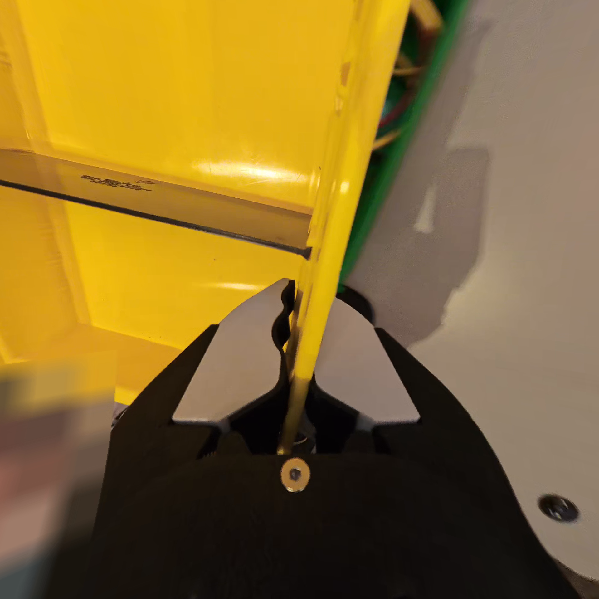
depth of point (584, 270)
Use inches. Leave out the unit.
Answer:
9.5
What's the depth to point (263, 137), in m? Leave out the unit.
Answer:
0.134
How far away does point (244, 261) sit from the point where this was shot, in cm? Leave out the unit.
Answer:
16.8
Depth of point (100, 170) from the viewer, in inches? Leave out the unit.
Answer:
5.8
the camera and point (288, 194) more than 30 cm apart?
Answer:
No
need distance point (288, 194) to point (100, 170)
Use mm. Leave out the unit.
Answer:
112
